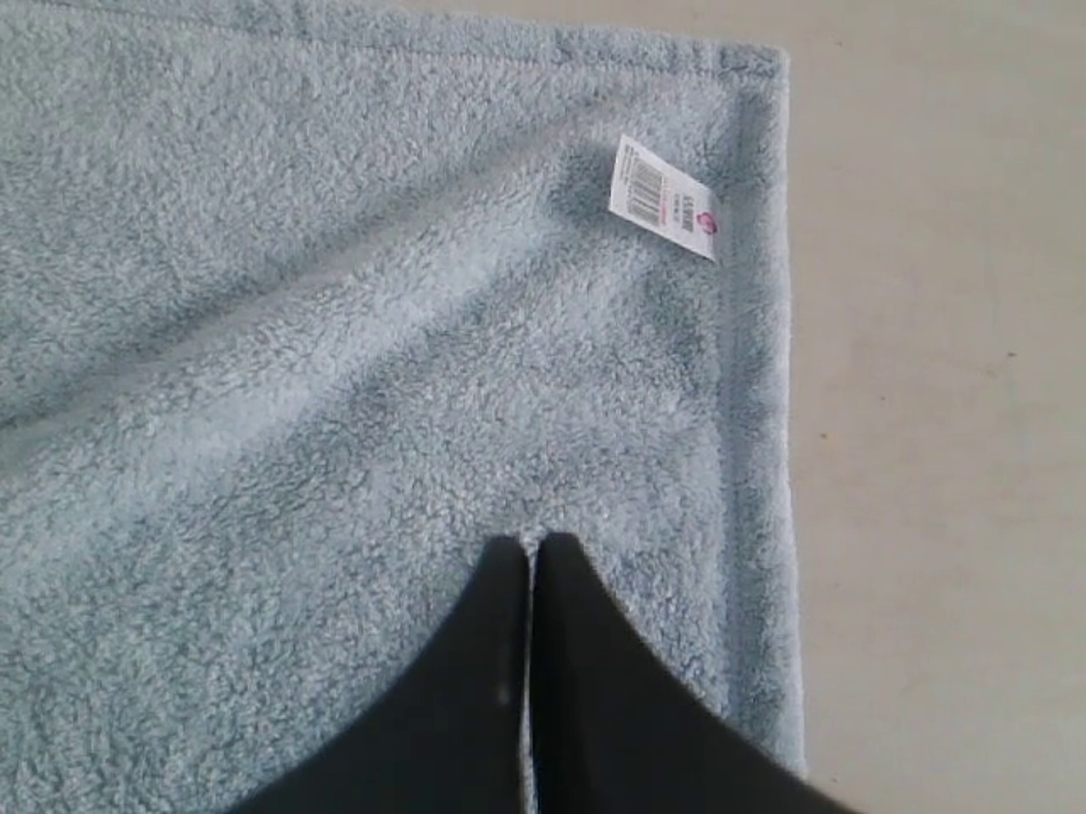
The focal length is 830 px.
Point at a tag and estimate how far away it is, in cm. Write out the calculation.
Pixel: (664, 200)
Endpoints: (613, 172), (717, 222)
Apparent span = √((717 − 613)² + (222 − 172)²) = 115 px
Physical span ≈ 3.9 cm
Distance from the camera = focal length × physical span ÷ apparent span = 830 × 3.9 ÷ 115 = 28.1 cm
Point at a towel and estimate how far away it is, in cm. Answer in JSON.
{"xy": [338, 338], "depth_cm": 24.0}
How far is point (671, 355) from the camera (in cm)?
25.4
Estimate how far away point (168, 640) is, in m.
0.208
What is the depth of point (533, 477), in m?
0.233
